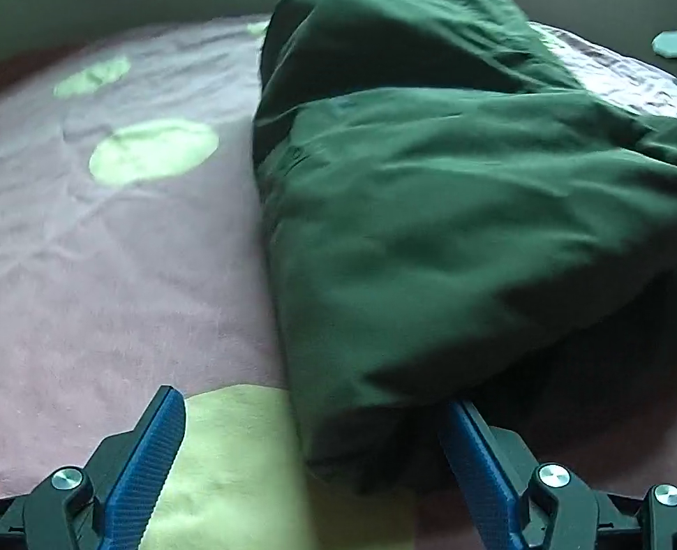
(1) Is the distance from the camera to the point at x=25, y=451 smaller than the distance from the camera to the point at x=529, y=307?
Solution: No.
(2) Compare the point at x=256, y=403 with the point at x=369, y=150: which one is closer to the camera?
Solution: point at x=369, y=150
(3) Estimate the distance that separates the point at x=215, y=40 and the point at x=369, y=150. [centimetres]
Solution: 46.8
(4) The point at x=227, y=245 is less than 10 cm from camera, true?
Solution: No.
(5) What depth does the camera see the point at x=215, y=40 at in centimetres?
Solution: 48.4
(6) More than 11 cm between the camera and the point at x=581, y=428?
Solution: Yes.
(7) Let me check the distance from the point at x=256, y=403 to the point at x=581, y=428. [centimetres]
Solution: 13.5
